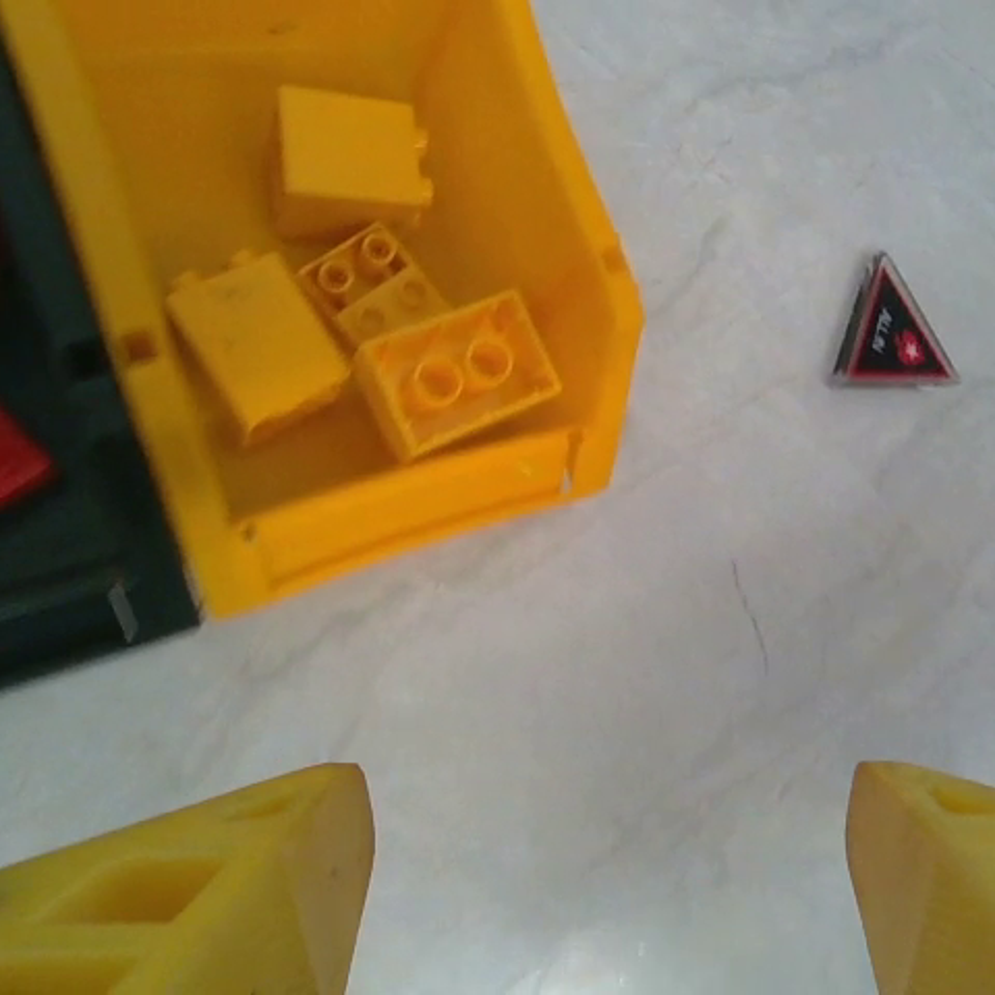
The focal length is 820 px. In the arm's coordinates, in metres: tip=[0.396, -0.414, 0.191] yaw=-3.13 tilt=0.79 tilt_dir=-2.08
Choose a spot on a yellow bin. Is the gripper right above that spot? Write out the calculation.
Yellow bin: pixel (589, 280)
Spot straight below the gripper: (348, 725)
Offset right in the picture: about 0.042 m
Offset up in the picture: about 0.117 m
Picture right, in the arm's axes = (cos(yaw), sin(yaw)) = (cos(-3.13), sin(-3.13)) = (-1.000, -0.012)
Picture up, in the arm's axes = (-sin(yaw), cos(yaw)) = (0.012, -1.000)
Move = offset right * picture right + offset up * picture up = 0.042 * (-1.000, -0.012) + 0.117 * (0.012, -1.000) = (-0.041, -0.118) m
Goal = tip + move = (0.396, -0.414) + (-0.041, -0.118) = (0.355, -0.532) m
Distance to move = sqrt((-0.041)^2 + (-0.118)^2) = 0.125 m
Lined up (within 0.02 m)? 0.125 >= 0.02, so no
